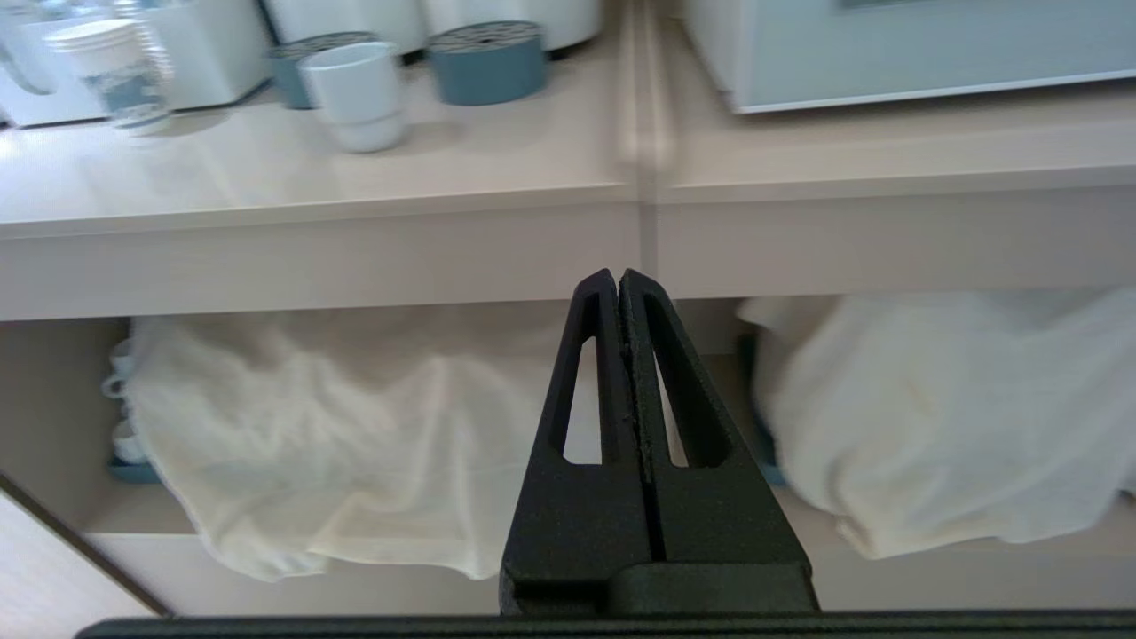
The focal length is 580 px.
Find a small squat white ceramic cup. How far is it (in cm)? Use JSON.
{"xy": [352, 74], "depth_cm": 45.2}
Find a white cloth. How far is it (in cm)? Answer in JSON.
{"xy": [948, 398], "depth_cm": 62.3}
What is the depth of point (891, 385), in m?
0.626
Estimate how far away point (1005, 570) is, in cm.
68.9
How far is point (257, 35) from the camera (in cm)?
69.5
